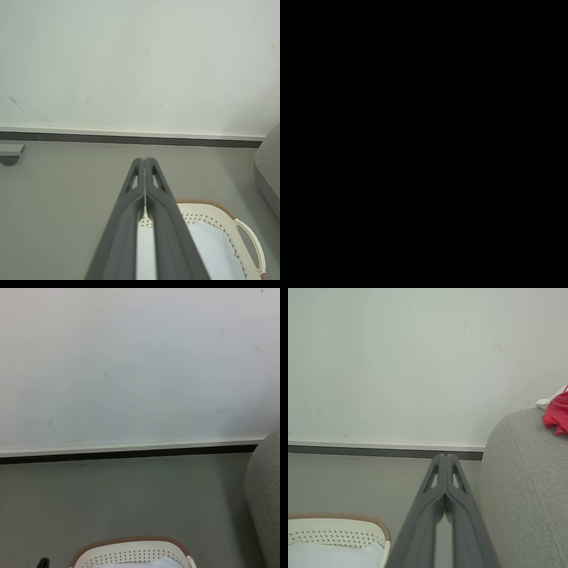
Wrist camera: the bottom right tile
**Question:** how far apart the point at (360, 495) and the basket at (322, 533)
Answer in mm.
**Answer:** Roughly 229 mm in a straight line.

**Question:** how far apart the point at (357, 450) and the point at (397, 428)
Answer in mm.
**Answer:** Roughly 219 mm in a straight line.

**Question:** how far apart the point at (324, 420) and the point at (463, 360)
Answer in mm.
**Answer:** Roughly 575 mm in a straight line.

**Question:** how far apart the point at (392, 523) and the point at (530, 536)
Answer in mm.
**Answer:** Roughly 468 mm in a straight line.

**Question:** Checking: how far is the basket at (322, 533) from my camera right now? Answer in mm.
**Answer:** The basket at (322, 533) sits about 480 mm away.

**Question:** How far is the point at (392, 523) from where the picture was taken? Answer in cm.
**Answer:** Estimated at 60.3 cm.

